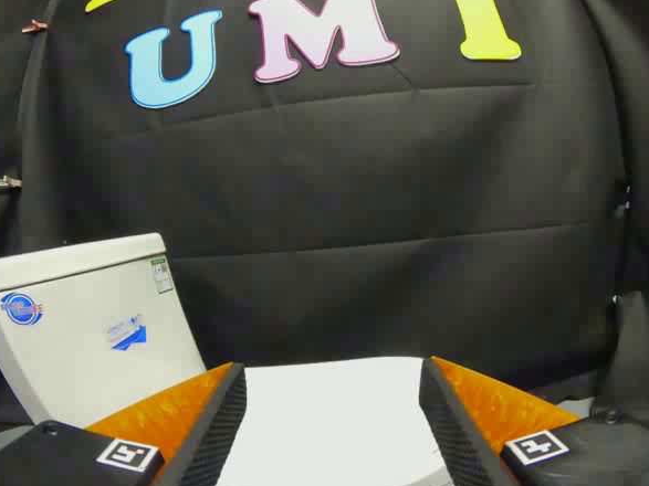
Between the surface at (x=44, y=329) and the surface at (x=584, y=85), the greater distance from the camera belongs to the surface at (x=584, y=85).
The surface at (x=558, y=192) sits 0.755m from the camera.
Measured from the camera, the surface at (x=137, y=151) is 0.885m away.
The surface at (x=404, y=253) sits 0.847m from the camera.
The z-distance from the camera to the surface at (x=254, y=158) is 0.847m.
